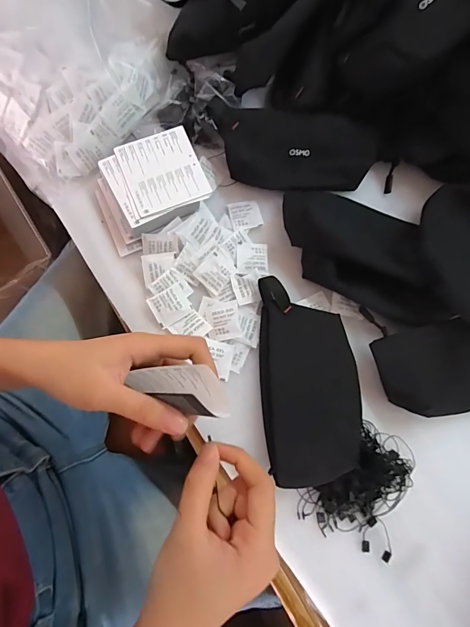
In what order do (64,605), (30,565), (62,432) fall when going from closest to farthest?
(30,565), (64,605), (62,432)

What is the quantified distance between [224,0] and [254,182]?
0.203 metres

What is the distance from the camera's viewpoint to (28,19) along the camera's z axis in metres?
0.413

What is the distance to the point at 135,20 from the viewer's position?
44.9cm

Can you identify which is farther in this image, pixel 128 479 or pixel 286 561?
pixel 128 479

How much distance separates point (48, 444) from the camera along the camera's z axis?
15.88 inches

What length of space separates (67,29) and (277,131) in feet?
0.963

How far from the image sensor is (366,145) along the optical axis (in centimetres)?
47.9

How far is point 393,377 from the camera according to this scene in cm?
40.8

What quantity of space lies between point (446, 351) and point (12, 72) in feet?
1.944

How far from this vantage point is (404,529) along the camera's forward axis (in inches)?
15.91

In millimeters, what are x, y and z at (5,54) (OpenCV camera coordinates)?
(-288, -322, 414)

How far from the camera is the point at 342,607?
38.1 centimetres

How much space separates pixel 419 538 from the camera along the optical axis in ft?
1.326

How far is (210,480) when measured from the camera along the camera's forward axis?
0.238 metres

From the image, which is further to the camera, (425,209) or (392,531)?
(425,209)

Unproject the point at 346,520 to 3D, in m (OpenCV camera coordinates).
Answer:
(0.109, 0.213, 0.397)

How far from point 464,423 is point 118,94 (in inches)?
21.87

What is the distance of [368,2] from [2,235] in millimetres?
1052

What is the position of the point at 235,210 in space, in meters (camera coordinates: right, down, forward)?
(-0.006, -0.134, 0.465)

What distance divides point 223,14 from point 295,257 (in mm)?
302

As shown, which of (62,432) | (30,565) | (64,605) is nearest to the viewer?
(30,565)
